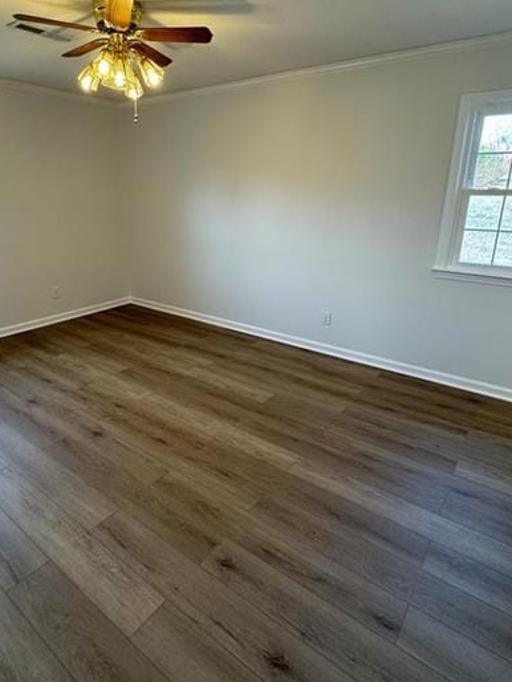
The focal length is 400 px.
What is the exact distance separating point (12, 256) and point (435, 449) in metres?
4.16

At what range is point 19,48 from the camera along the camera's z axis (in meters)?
2.58

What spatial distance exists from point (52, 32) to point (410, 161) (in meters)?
2.70

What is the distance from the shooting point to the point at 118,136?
4.50m

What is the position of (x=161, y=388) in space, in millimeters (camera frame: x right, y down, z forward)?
(-777, 353, 3139)

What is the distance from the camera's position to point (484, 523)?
2113 millimetres

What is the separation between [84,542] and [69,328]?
3.02 metres

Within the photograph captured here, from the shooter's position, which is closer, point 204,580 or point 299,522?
point 204,580

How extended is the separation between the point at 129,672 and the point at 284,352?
9.24 feet

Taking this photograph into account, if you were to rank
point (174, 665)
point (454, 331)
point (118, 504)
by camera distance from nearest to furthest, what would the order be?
point (174, 665) < point (118, 504) < point (454, 331)

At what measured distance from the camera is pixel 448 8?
7.17ft

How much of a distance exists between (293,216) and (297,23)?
1.58 metres

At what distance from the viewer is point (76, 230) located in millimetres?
4399

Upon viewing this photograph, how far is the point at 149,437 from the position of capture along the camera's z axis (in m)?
2.54

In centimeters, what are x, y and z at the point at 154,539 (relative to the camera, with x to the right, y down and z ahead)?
(-48, 89, 185)

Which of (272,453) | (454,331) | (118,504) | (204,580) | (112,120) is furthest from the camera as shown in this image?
(112,120)

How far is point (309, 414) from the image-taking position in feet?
9.52

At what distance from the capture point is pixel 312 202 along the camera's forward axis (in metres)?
3.56

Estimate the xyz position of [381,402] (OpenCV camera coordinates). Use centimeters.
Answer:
(91, 43, 311)

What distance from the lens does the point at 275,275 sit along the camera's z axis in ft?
13.1

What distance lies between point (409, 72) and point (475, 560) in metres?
3.11

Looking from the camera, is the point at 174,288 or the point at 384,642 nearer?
the point at 384,642

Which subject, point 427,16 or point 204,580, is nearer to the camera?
point 204,580
